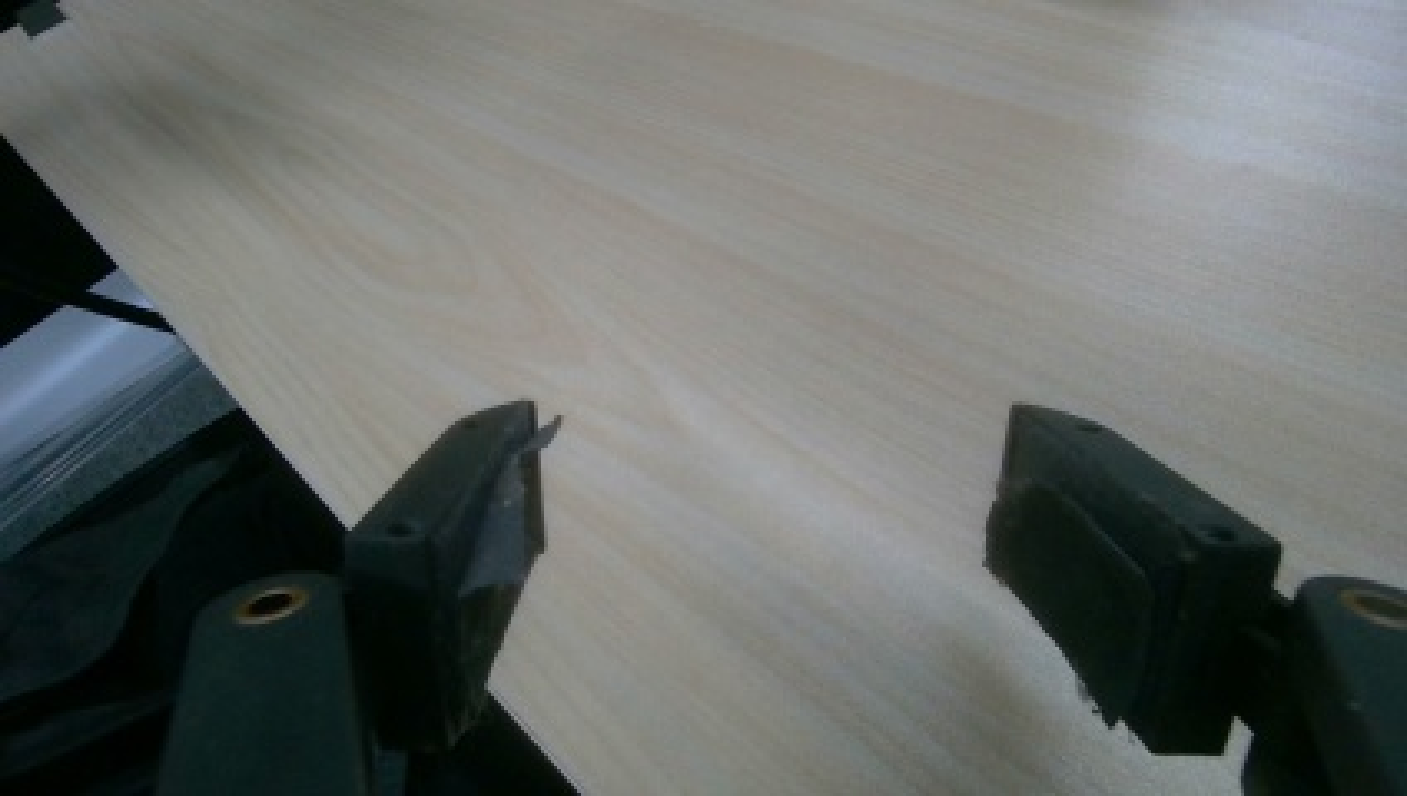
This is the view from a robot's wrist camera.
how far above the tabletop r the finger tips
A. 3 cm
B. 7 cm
A

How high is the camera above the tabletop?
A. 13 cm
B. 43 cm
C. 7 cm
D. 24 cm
A

